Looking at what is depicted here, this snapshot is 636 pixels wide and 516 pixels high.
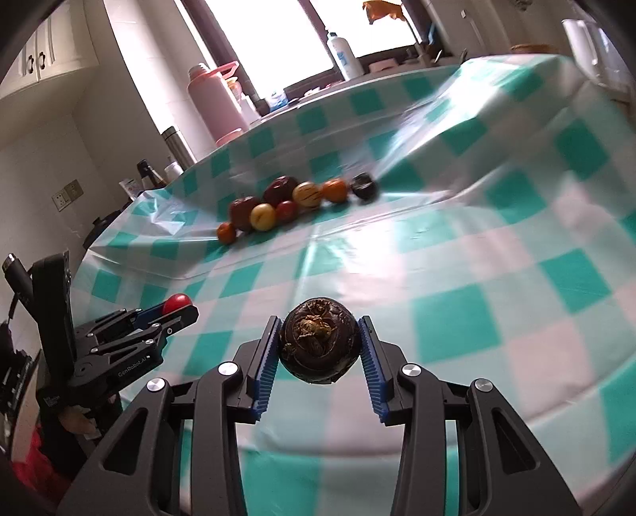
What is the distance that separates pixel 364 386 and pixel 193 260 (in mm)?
395

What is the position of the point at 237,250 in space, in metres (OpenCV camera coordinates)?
(-0.135, -0.020, 0.387)

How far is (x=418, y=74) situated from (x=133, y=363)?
23.25 inches

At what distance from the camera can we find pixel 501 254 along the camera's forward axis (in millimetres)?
159

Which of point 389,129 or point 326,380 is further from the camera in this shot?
point 389,129

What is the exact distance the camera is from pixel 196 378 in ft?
0.640

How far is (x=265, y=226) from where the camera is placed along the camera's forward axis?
0.377 m

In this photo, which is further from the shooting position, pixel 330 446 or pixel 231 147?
pixel 231 147

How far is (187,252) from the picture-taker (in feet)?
1.365

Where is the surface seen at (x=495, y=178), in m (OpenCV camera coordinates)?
(0.188, -0.089, 0.201)

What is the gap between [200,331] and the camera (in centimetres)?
25.4

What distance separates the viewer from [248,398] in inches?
2.64

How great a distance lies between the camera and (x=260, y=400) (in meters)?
0.070

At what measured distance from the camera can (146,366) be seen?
130 millimetres

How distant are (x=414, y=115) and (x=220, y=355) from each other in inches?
17.73

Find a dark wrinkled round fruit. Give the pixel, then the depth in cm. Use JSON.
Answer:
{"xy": [318, 341], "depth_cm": 10.2}

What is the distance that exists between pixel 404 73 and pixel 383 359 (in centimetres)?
51.4

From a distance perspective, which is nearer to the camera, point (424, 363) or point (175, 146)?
point (424, 363)
